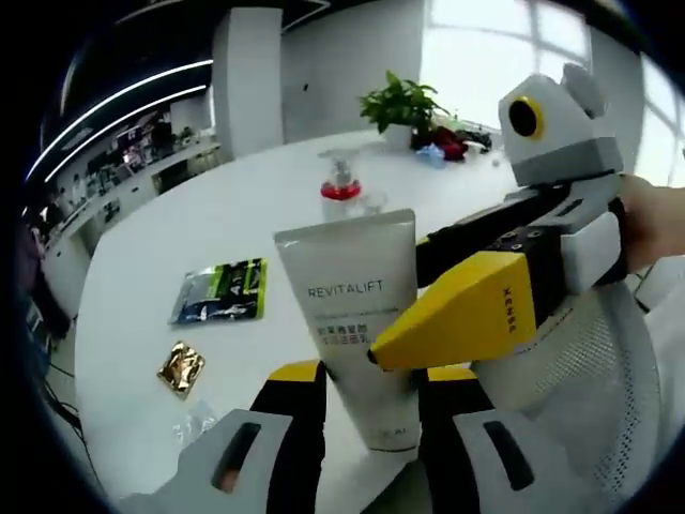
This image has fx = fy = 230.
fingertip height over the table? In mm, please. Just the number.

99

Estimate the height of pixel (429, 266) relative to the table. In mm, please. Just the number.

135

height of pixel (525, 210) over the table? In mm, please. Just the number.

174

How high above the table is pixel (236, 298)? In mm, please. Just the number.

0

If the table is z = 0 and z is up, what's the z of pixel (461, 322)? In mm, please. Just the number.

174

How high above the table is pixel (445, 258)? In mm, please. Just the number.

140

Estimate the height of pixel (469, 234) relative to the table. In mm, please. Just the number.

152

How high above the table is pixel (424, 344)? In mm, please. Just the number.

167

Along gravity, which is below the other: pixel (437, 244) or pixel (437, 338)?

pixel (437, 244)

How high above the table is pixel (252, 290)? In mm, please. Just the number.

0

